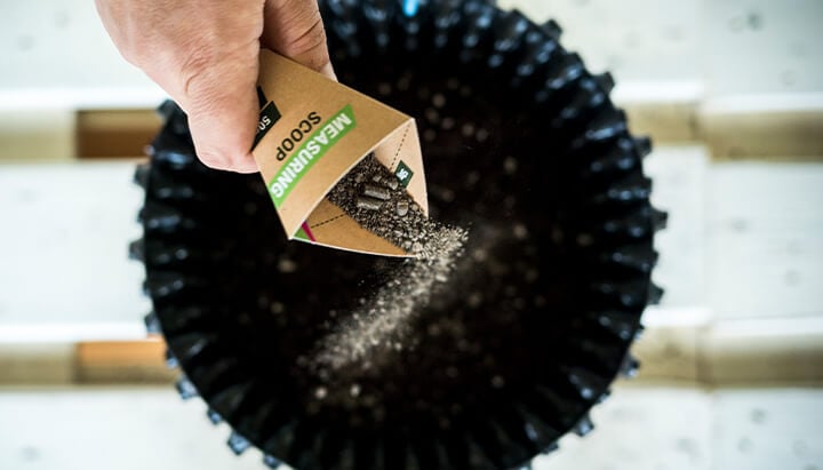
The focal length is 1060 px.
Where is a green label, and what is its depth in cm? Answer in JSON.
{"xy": [310, 153], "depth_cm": 49.6}
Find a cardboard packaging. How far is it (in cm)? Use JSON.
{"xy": [328, 151], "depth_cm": 49.3}
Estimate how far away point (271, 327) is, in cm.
68.8
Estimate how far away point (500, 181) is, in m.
0.688
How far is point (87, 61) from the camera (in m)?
0.738
